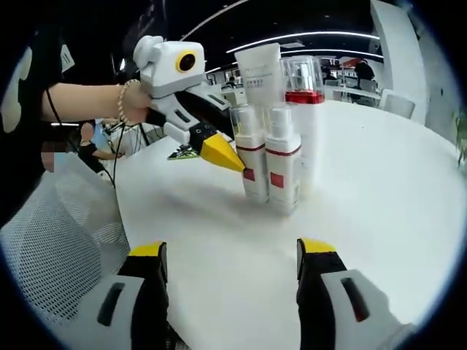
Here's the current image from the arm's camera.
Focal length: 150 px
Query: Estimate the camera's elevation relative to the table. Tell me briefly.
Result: The camera is at 14.3 cm.
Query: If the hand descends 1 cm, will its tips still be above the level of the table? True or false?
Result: True.
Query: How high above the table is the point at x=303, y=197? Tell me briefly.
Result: Its height is 0.0 cm.
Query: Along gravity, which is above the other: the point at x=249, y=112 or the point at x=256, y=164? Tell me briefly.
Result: It's the point at x=249, y=112.
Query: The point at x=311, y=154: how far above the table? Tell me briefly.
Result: Its height is 6.6 cm.
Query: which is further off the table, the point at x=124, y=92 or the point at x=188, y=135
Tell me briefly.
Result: It's the point at x=124, y=92.
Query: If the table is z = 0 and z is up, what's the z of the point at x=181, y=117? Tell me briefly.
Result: Its height is 12.3 cm.
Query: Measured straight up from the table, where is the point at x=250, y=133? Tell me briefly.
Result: Its height is 9.5 cm.
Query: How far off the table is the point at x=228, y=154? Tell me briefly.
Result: It's 7.9 cm up.
